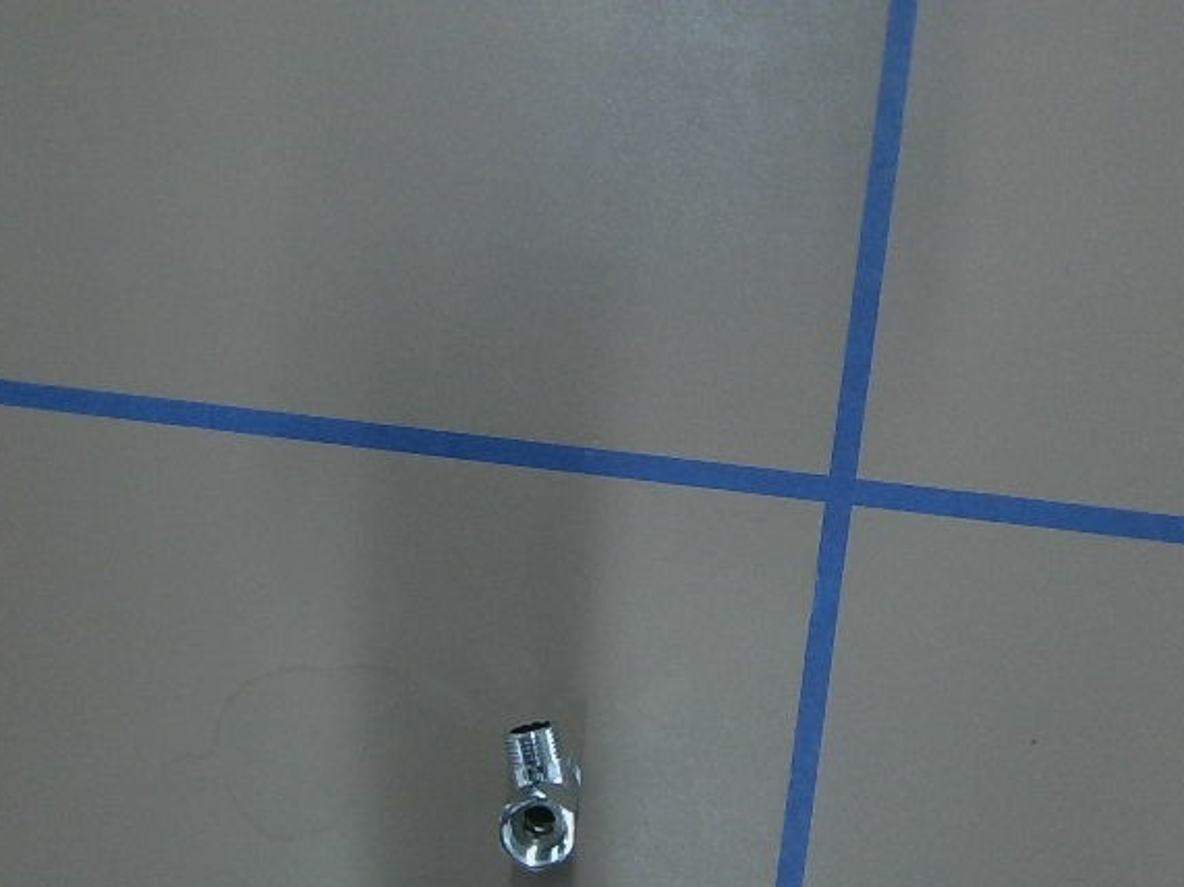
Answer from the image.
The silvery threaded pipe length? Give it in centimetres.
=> 4.8
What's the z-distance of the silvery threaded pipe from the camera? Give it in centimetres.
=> 33.1
